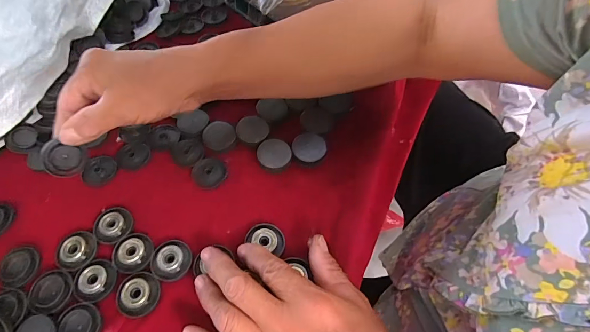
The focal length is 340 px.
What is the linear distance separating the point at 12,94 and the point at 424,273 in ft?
1.41

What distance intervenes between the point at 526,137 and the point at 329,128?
0.16 m

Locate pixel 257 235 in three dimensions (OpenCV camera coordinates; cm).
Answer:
(-3.3, 5.8, 29.3)

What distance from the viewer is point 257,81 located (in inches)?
11.51

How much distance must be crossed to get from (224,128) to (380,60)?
16.3 centimetres

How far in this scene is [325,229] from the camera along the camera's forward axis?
12.01 inches

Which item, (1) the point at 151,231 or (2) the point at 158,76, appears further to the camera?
(1) the point at 151,231

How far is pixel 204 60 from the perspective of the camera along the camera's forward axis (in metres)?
0.26

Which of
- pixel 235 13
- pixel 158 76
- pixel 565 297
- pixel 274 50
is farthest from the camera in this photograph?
pixel 235 13

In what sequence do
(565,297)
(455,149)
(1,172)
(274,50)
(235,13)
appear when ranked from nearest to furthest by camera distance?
(565,297), (274,50), (1,172), (235,13), (455,149)

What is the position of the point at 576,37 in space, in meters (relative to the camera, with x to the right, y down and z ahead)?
(0.170, -0.079, 0.217)

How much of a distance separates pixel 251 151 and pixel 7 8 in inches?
10.36

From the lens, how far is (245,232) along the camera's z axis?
11.90 inches

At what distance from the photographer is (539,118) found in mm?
258

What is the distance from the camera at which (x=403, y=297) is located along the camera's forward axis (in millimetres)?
371

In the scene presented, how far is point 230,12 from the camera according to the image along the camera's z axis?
1.505ft

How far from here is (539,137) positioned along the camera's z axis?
25.0 centimetres

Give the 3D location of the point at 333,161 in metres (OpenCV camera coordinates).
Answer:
(0.036, -0.005, 0.331)

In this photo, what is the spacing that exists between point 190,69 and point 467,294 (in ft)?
0.90

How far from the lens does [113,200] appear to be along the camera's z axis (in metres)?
0.32

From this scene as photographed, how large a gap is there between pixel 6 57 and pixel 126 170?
147mm

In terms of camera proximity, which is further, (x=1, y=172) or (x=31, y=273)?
(x=1, y=172)

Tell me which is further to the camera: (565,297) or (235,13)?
(235,13)
